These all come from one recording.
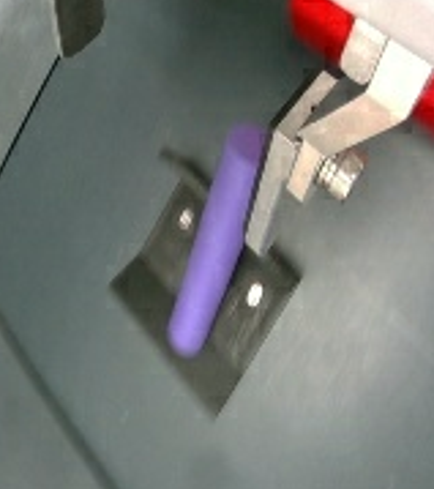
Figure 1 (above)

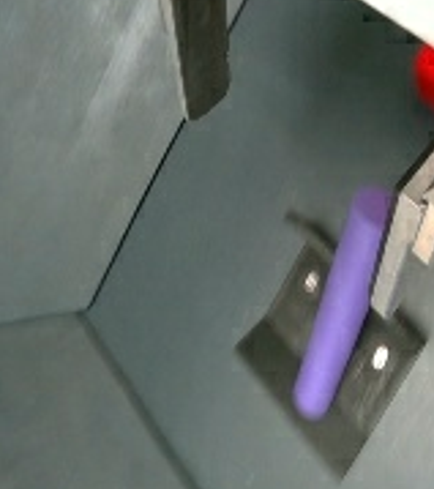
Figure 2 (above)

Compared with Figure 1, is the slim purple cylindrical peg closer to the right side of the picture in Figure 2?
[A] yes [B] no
A
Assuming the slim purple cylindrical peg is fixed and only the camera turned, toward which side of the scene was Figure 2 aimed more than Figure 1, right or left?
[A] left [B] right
A
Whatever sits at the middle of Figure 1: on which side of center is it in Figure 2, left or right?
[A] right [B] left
A
